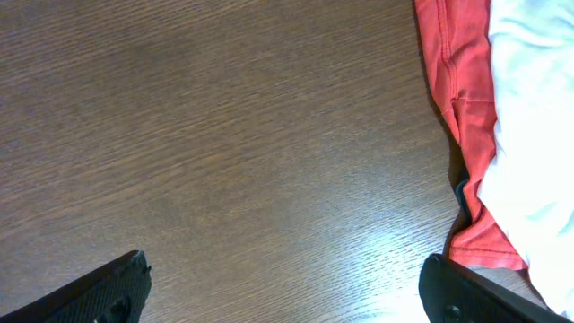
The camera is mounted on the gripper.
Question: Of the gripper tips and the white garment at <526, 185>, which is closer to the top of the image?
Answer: the white garment at <526, 185>

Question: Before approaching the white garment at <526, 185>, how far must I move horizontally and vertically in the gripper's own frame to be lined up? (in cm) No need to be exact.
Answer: right: 19 cm and down: 4 cm

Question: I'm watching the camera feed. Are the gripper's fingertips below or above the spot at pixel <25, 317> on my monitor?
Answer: above

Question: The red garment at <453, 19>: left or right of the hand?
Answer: right

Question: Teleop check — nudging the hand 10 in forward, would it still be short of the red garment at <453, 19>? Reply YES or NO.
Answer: NO

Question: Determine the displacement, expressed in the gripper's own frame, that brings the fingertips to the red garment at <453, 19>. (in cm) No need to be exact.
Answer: right: 13 cm, up: 8 cm and forward: 18 cm

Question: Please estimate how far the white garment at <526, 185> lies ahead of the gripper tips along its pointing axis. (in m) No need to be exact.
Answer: 0.13 m

